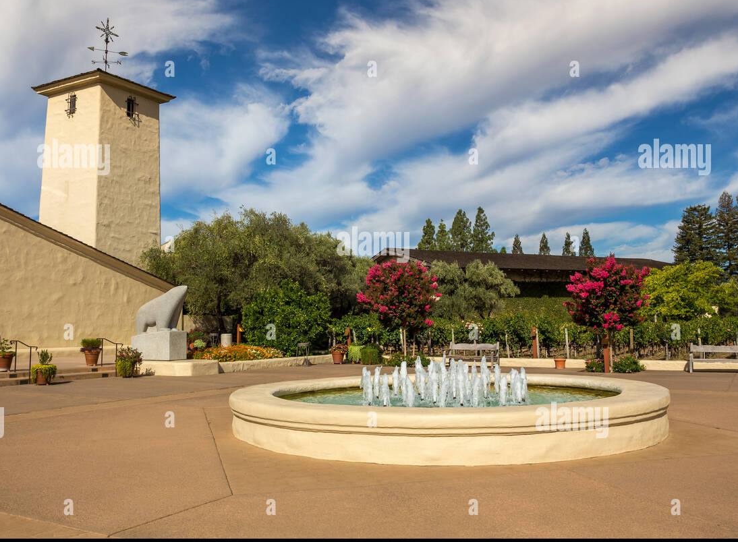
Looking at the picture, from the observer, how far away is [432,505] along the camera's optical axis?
14.8ft

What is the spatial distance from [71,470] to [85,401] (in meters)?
6.02

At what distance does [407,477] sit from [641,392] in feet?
12.5

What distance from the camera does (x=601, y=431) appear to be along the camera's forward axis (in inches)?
241

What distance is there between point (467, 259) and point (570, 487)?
3886cm

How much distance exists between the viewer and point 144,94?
34.4 meters

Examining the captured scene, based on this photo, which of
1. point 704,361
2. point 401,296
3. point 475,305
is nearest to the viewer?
point 704,361

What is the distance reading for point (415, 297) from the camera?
22821mm

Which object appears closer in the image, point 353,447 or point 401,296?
point 353,447

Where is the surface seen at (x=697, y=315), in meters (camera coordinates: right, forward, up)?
(20.31, 34.42, -2.78)

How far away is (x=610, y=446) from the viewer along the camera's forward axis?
6188 mm

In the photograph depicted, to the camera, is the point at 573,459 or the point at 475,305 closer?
the point at 573,459

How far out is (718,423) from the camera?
27.0 feet

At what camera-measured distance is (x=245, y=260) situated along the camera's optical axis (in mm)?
27364

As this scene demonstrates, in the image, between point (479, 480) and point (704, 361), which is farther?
point (704, 361)

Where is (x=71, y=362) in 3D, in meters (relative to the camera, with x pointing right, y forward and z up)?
(-10.54, 19.87, -3.24)

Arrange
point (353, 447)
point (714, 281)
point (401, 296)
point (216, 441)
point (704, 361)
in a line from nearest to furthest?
point (353, 447) → point (216, 441) → point (704, 361) → point (401, 296) → point (714, 281)

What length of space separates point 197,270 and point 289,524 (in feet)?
80.6

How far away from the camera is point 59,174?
3288 centimetres

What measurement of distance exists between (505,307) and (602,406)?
3428 centimetres

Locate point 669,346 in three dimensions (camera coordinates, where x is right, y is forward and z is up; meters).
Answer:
(11.81, 21.89, -2.96)

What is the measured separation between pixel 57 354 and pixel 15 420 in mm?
15090

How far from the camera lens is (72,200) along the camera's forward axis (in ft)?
105
